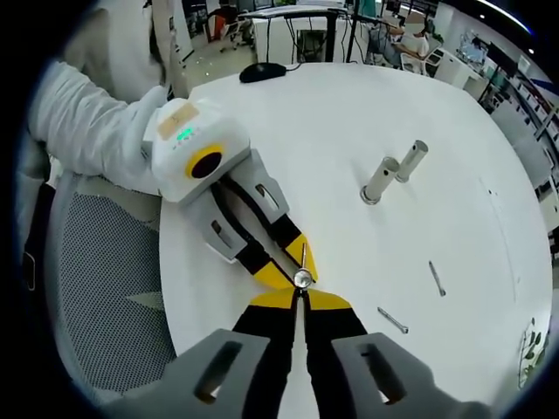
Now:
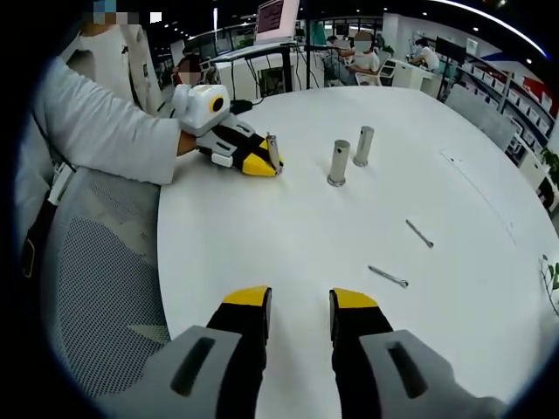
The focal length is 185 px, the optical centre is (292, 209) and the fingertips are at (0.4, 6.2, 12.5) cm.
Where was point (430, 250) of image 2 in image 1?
[440, 298]
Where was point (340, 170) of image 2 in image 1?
[378, 190]
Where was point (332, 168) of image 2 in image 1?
[370, 183]
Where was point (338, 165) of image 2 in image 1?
[378, 185]
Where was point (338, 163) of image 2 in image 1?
[379, 183]
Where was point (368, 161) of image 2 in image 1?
[409, 178]
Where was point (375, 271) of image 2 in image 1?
[382, 313]
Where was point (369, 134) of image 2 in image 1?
[421, 153]
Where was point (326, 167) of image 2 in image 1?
[362, 177]
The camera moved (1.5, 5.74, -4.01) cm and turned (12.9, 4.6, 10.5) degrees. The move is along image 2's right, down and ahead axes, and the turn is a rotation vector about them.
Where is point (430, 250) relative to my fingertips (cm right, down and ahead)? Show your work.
In image 1: (440, 298)
Lens distortion: too large to triangulate
Estimated depth ≈ 18.2 cm
Right of the camera ≈ 17.5 cm
Down from the camera ≈ 5.1 cm
Offset = (right, down, depth) − fingertips = (17.5, 5.1, 18.2) − (0.4, 6.2, 12.5) = (17.1, -1.1, 5.7) cm
Between the fingers? no
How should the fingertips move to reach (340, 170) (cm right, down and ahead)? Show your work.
In image 1: (378, 190)
Lens distortion: small
With the camera's turn undone = (378, 190) rotated by (-12.9, -4.6, -10.5) degrees = (359, 218)
Disparity in y = 218 − 170 = 48 px
Pixels from centre = 218 − 209 = 9 px
Depth = (focal length × move down − pixels from centre × move ahead) / disparity = (185 × 5.74 − 9 × (-4.01)) / 48 = (1061.9 − (-36.09)) / 48 = 1097.99 / 48 = 22.9 cm
Right of the camera ≈ 6.2 cm
Down from the camera ≈ -5.1 cm
Offset = (right, down, depth) − fingertips = (6.2, -5.1, 22.9) − (0.4, 6.2, 12.5) = (5.8, -11.3, 10.4) cm
Between the fingers? no
